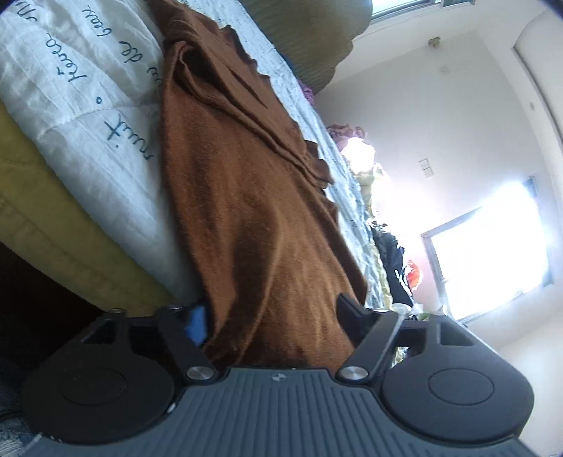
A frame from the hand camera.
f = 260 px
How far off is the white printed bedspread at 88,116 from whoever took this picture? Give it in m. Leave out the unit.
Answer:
0.093
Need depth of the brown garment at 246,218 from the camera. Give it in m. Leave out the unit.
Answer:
0.187
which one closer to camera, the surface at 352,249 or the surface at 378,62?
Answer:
surface at 352,249
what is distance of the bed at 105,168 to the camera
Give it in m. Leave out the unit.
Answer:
0.099
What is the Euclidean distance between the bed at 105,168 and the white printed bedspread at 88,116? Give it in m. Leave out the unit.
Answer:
0.031
